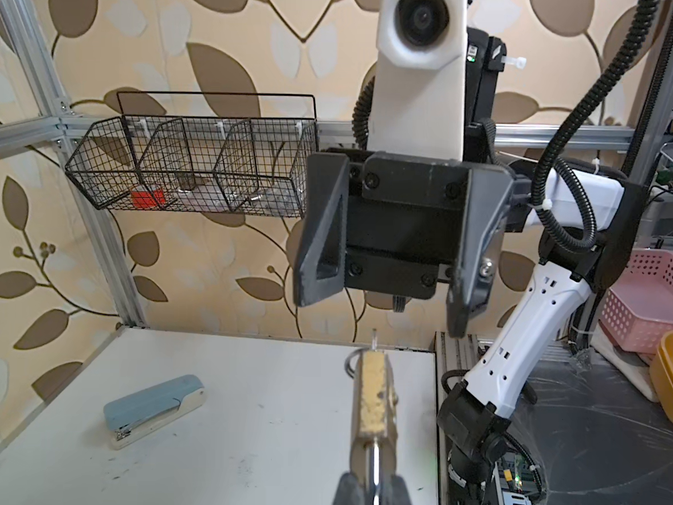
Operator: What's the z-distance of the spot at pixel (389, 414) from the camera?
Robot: roughly 3.8 inches
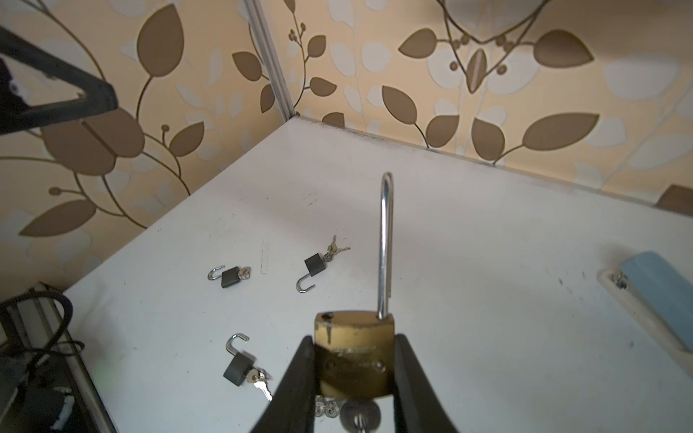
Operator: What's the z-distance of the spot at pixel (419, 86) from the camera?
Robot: roughly 22.1 inches
